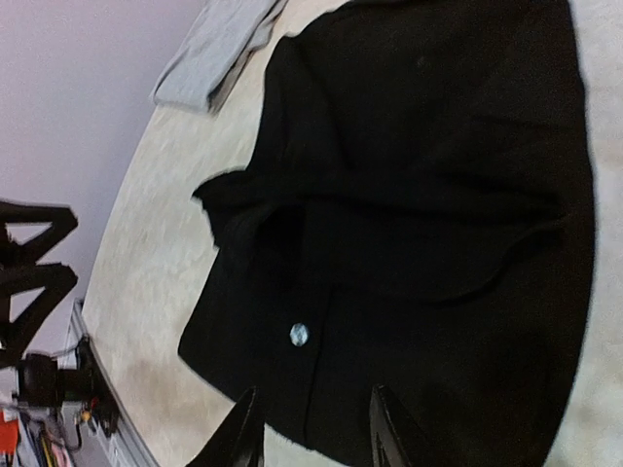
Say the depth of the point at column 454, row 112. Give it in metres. 0.205
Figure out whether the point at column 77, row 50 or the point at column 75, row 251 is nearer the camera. point at column 77, row 50
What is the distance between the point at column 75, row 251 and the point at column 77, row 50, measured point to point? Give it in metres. 0.372
